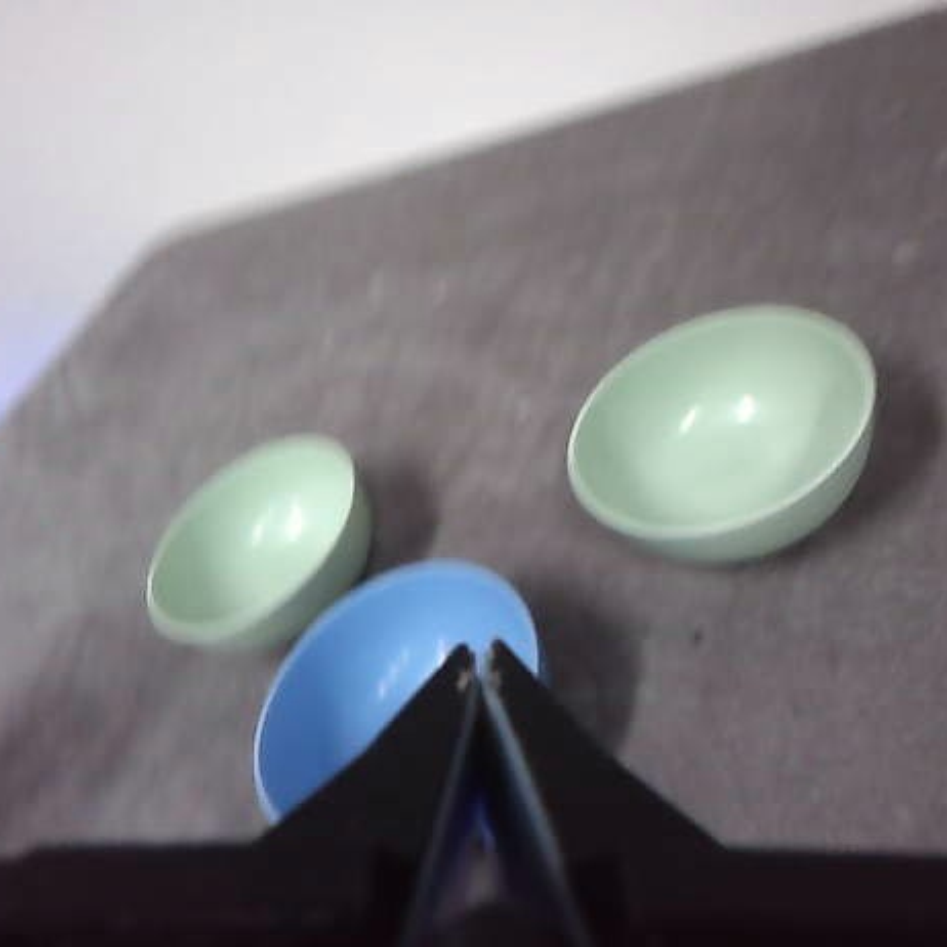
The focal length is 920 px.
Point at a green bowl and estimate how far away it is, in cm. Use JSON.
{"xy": [718, 445], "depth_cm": 46.3}
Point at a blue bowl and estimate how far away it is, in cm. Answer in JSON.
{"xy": [363, 661], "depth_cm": 44.5}
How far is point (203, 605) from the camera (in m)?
0.528
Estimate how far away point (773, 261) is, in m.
0.541
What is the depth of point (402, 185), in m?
0.853
